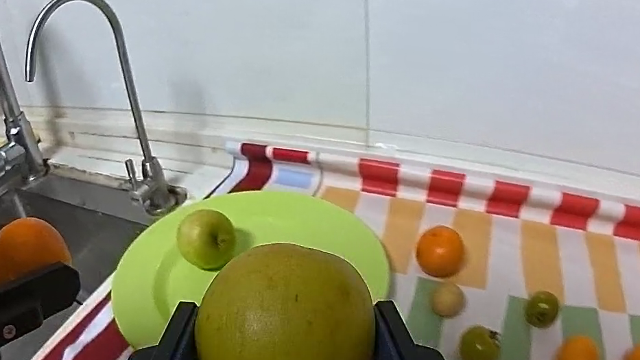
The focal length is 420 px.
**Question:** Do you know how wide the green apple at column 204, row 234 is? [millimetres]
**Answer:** ~48 millimeters.

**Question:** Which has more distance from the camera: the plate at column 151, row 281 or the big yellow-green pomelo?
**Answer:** The plate.

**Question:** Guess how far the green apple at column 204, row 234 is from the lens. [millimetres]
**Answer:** ~329 millimeters.

